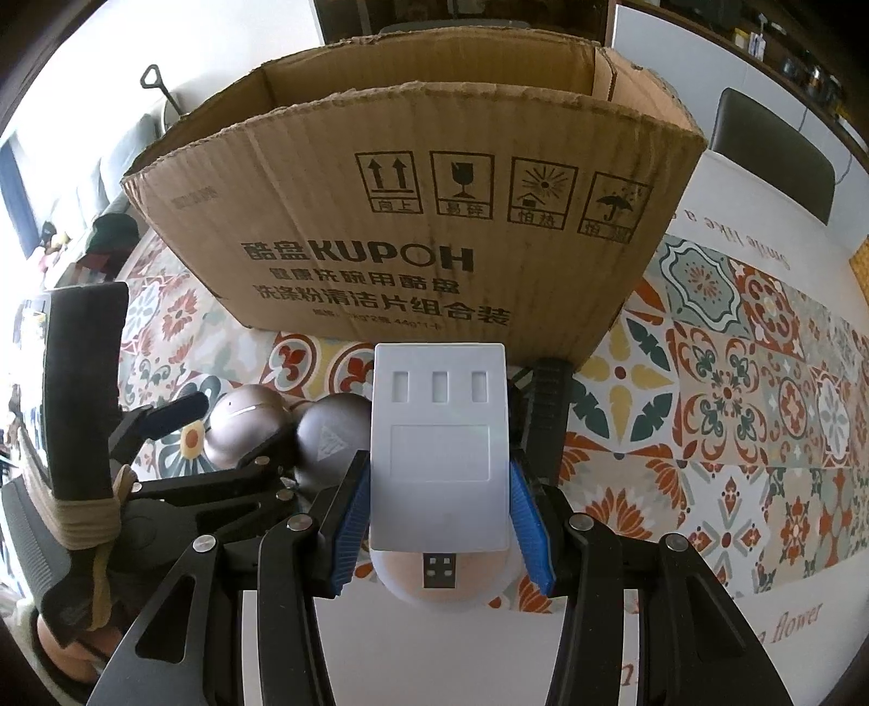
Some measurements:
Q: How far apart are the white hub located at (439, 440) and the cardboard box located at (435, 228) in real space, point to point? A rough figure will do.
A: My estimate is 69 mm.
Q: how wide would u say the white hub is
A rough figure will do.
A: The white hub: about 46 mm.
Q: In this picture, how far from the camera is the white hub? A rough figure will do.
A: About 110 mm from the camera.
